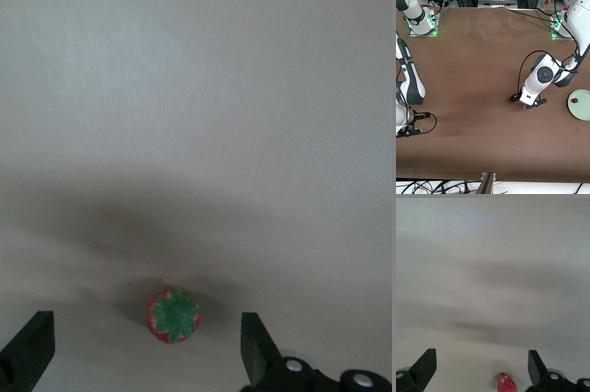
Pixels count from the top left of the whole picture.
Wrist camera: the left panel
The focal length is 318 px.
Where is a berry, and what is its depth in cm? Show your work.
Position in the image: (174, 315)
Opposite edges: (155, 296), (190, 336)
Size in pixels = √((190 − 155)² + (336 − 296)²) = 53 px
Real size ≈ 3.1 cm
Depth = focal length × real size / size in pixels = 318 × 3.1 / 53 = 18.6 cm
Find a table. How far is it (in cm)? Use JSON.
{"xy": [149, 122], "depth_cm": 18.3}
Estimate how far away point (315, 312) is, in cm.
21.9
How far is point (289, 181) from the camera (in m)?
0.200
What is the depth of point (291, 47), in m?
0.184
